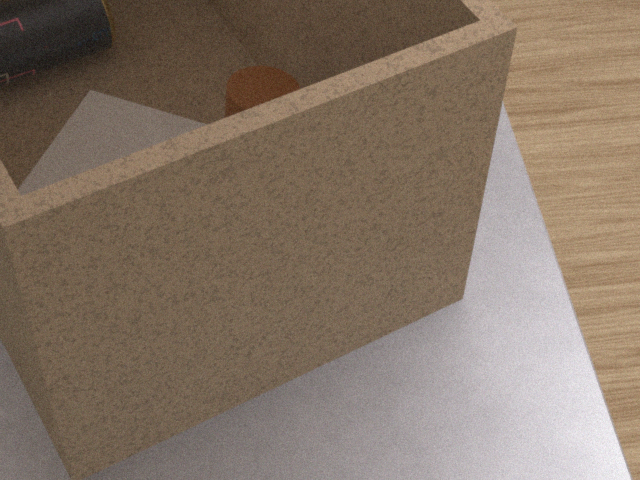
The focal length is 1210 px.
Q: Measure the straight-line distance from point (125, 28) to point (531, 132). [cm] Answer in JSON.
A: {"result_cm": 93.0}
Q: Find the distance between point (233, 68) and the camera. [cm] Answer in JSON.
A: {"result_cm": 87.4}
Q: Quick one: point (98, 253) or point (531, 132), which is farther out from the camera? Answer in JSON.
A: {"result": "point (531, 132)"}
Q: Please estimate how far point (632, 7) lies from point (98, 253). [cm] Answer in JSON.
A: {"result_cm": 152.4}
